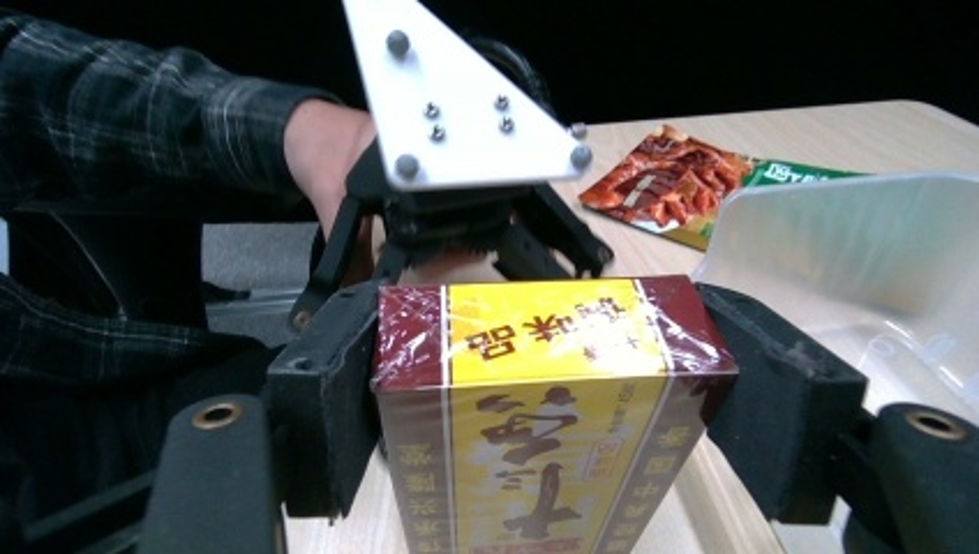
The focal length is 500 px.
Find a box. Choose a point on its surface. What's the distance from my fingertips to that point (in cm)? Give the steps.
Where the fingertips would meet: pixel (528, 306), depth ≈ 11.2 cm
Box: pixel (552, 382), depth ≈ 7.3 cm
Ahead = object depth - fingertip depth = 7.3 - 11.2 = -3.9 cm
Right of the fingertips ≈ 0.0 cm
Down from the fingertips ≈ 0.9 cm
Straight-line distance = √(ahead² + right² + down²) = √((-3.9)² + 0.0² + 0.9²) = 4.0 cm
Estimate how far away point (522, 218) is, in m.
0.225
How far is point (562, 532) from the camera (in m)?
0.115
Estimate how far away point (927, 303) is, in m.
0.271
